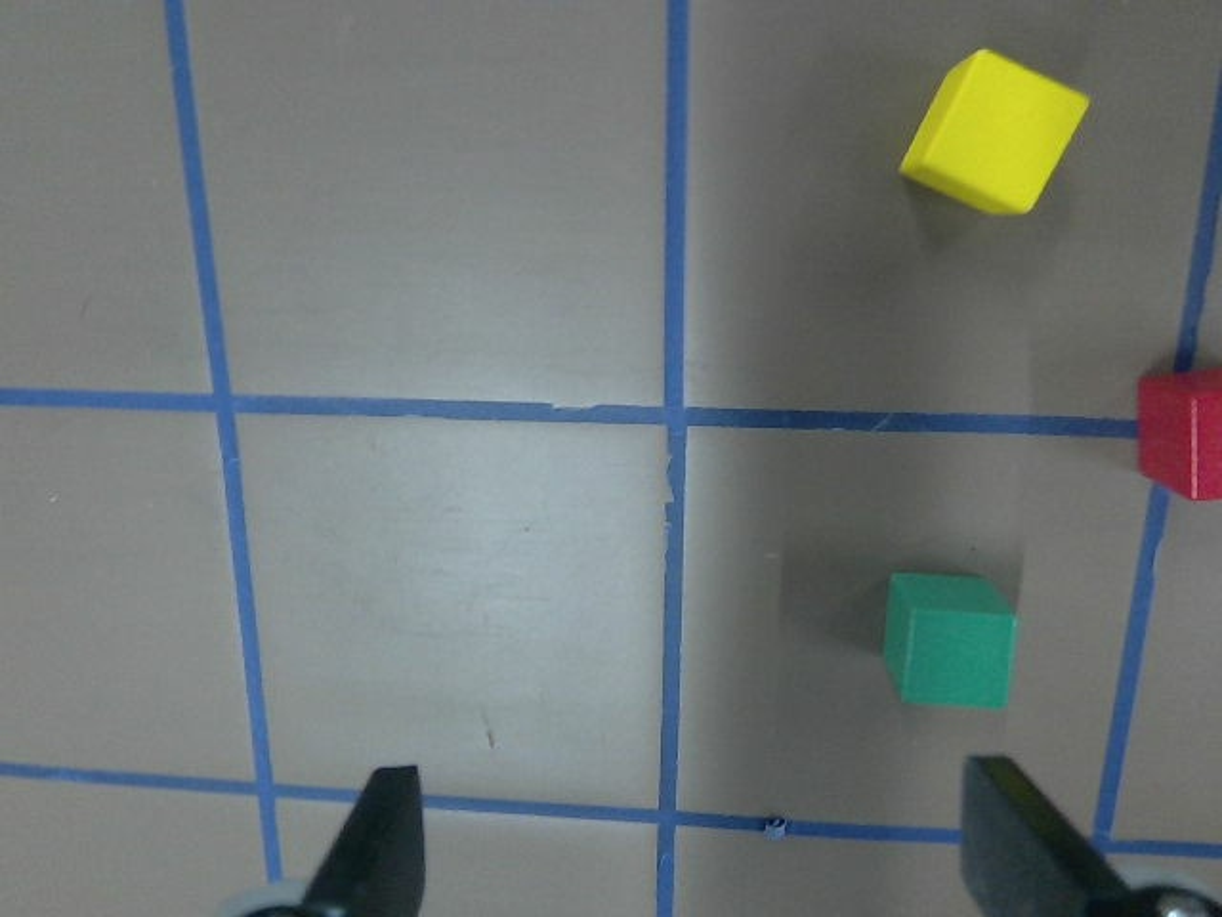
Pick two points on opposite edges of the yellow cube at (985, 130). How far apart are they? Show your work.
Physical size: about 5.8 cm
Endpoints: (932, 103), (1054, 165)
Size in the image = sqrt((1054 - 932)^2 + (165 - 103)^2) = 137 px
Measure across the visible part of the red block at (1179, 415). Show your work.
Physical size: about 5.5 cm
Endpoints: (1179, 373), (1179, 493)
Size in the image = 493 - 373 = 120 px
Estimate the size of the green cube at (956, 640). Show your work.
Physical size: about 6.2 cm
Endpoints: (885, 636), (1014, 644)
Size in the image = sqrt((1014 - 885)^2 + (644 - 636)^2) = 129 px
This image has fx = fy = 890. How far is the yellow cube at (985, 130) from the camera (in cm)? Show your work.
Depth = focal length * physical size / size in the image = 890 * 5.8 / 137 = 37.7 cm
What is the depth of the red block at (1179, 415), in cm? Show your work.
Depth = focal length * physical size / size in the image = 890 * 5.5 / 120 = 40.8 cm
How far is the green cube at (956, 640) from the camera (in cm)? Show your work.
Depth = focal length * physical size / size in the image = 890 * 6.2 / 129 = 42.8 cm
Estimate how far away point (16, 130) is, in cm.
44.0
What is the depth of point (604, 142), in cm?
41.8
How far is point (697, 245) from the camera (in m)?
0.426
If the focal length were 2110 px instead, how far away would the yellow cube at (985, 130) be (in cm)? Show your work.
Depth = focal length * physical size / size in the image = 2110 * 5.8 / 137 = 89.3 cm
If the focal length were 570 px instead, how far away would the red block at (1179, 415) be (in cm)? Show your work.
Depth = focal length * physical size / size in the image = 570 * 5.5 / 120 = 26.1 cm
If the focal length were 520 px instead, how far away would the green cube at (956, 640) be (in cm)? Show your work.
Depth = focal length * physical size / size in the image = 520 * 6.2 / 129 = 25.0 cm
